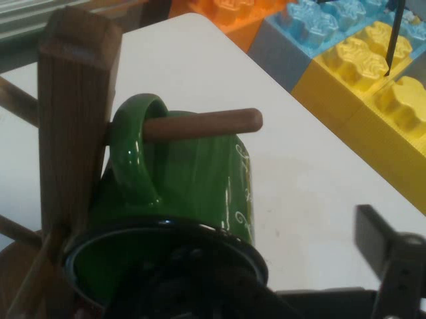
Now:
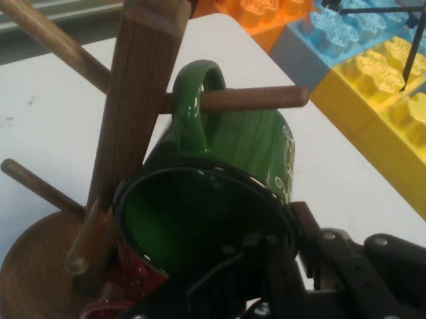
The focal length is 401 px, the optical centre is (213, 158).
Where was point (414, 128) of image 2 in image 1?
[401, 113]
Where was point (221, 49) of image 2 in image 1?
[196, 50]
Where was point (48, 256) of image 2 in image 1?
[23, 284]
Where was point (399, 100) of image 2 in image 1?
[384, 85]
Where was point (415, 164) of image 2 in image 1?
[404, 149]
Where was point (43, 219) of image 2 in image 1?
[15, 246]
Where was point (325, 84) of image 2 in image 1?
[308, 75]
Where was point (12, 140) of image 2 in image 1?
out of view
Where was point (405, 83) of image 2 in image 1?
[389, 67]
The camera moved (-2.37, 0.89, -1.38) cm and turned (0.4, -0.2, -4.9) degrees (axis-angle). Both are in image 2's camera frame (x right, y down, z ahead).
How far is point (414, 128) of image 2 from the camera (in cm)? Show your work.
Same point in image 1: (401, 113)
Lens distortion: small
With the camera's turn undone = (401, 113) rotated by (-0.4, 0.2, 4.9) degrees = (406, 132)
Parallax in x = 406 - 414 = -8 px, too small to triangulate
Depth by eye ~ 85.7 cm
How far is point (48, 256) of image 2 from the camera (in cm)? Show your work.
Same point in image 1: (23, 284)
Lens distortion: small
With the camera's turn undone = (23, 284) rotated by (-0.4, 0.2, 4.9) degrees = (14, 270)
Parallax in x = 14 - 48 = -34 px
Pixels from centre = 14 - 213 = -199 px
Depth = (focal length * move right - pixels from centre * move ahead) / parallax = (401 * (-2.37) - (-199) * (-1.38)) / (-34) = (-950.37 - 274.62) / (-34) = -1224.99 / (-34) = 36.0 cm
